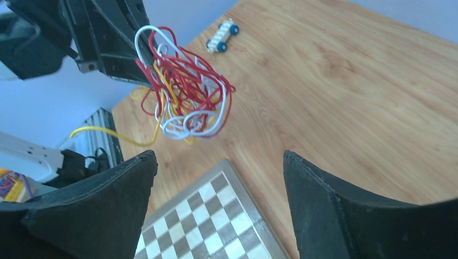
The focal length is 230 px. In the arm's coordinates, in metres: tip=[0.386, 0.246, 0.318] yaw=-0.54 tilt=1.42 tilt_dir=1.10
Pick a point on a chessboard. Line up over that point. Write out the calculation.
Chessboard: pixel (209, 225)
Spot straight below the gripper: (295, 222)
Offset right in the picture ≈ -0.153 m
Offset up in the picture ≈ 0.000 m
Picture right, in the arm's axes = (cos(yaw), sin(yaw)) = (cos(-0.54), sin(-0.54)) = (0.858, -0.514)
Picture up, in the arm's axes = (-sin(yaw), cos(yaw)) = (0.514, 0.858)
Move = offset right × picture right + offset up × picture up = -0.153 × (0.858, -0.514) + 0.000 × (0.514, 0.858) = (-0.131, 0.079) m
Goal = tip + move = (0.386, 0.246) + (-0.131, 0.079) = (0.255, 0.325) m
Length of the move = √((-0.131)² + 0.079²) = 0.153 m
Lined up already (within 0.02 m)? 0.153 ≥ 0.02, so no
